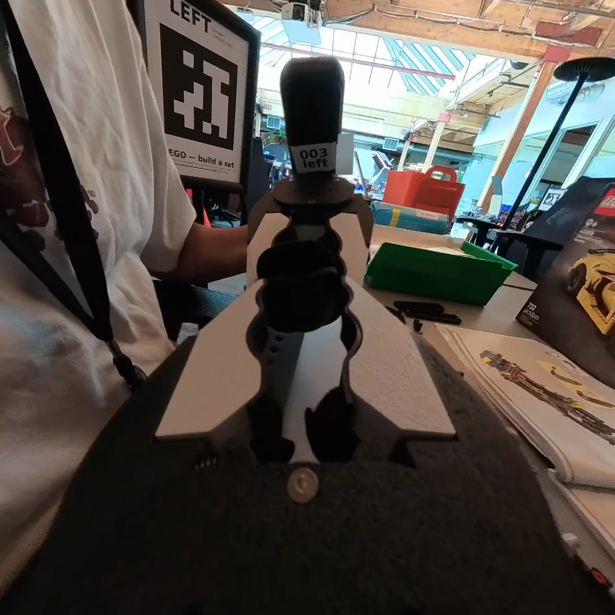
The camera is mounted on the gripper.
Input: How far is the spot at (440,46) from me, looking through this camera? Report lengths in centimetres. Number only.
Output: 398.7
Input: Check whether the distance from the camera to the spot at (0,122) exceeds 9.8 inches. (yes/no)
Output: No
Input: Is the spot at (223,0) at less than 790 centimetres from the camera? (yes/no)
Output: Yes
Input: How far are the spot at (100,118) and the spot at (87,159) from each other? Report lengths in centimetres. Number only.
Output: 3.9
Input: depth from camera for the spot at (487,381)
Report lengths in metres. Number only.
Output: 0.327
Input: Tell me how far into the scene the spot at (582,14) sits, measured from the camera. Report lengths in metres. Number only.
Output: 3.385
